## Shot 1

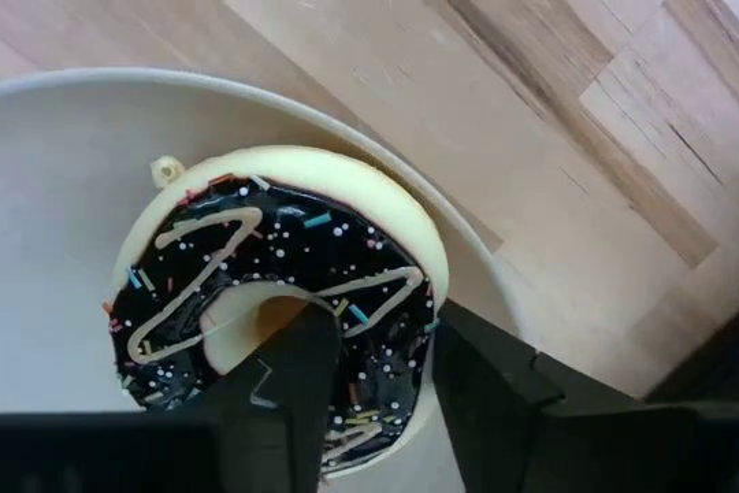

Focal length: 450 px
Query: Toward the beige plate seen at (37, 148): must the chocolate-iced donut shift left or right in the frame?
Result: Left
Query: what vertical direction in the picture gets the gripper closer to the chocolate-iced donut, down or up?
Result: Up
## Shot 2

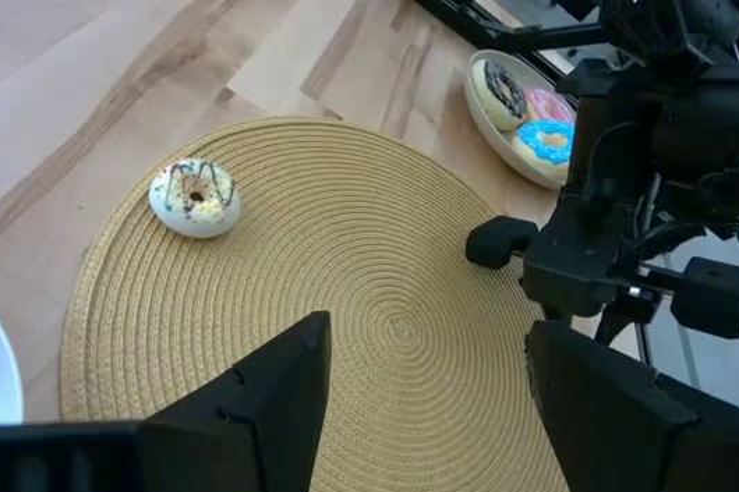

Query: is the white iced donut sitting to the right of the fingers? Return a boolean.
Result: False
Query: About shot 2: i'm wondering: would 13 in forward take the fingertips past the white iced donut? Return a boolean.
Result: True
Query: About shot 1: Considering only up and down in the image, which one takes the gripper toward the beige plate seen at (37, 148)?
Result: Up
